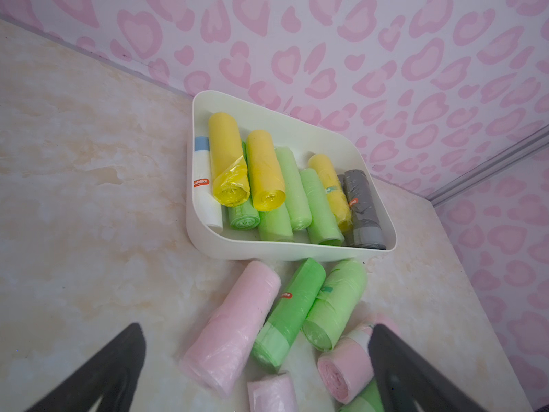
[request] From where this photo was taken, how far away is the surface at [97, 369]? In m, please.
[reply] 0.07 m.
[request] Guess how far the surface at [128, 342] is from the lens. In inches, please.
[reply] 3 in.
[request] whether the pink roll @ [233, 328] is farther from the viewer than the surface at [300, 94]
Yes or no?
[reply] No.
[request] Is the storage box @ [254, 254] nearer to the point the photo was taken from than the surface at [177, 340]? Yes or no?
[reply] No.
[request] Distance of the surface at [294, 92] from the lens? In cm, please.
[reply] 50 cm.
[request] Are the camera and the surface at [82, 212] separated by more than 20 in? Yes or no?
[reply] No.
